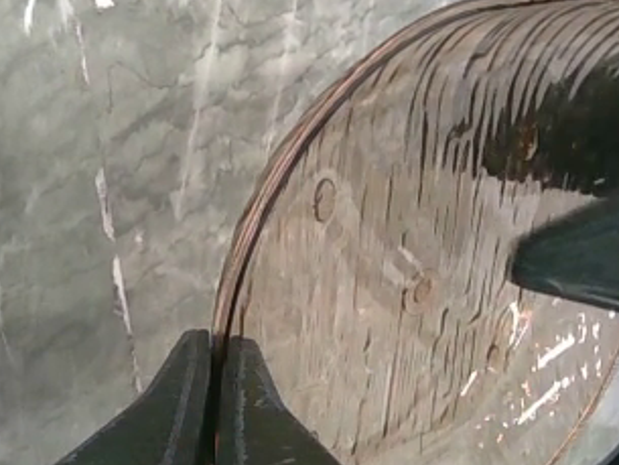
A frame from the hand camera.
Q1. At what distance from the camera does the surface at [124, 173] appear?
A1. 20.5cm

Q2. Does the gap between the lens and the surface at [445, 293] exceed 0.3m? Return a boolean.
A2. false

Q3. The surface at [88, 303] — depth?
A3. 20.0cm

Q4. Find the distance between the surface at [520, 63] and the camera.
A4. 17.3cm

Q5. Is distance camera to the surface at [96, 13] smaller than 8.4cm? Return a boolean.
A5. false

